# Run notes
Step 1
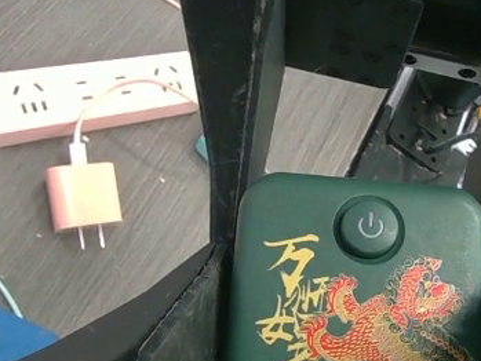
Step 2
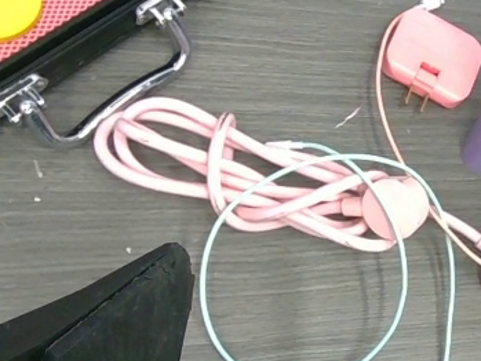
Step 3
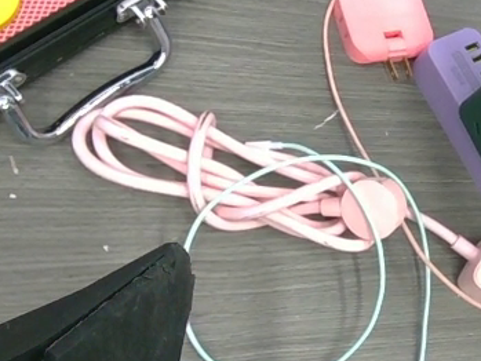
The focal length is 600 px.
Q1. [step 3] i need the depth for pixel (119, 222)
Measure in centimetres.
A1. Roughly 36.0 cm.

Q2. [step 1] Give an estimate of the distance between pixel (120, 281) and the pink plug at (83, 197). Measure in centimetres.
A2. approx 6.5 cm

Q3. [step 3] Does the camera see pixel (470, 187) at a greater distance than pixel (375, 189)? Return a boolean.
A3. True

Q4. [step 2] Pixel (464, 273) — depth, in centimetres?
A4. That's 36.7 cm.

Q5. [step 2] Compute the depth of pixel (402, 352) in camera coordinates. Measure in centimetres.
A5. Maybe 34.7 cm.

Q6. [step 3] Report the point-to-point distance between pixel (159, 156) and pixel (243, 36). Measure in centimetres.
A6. It's about 10.8 cm.

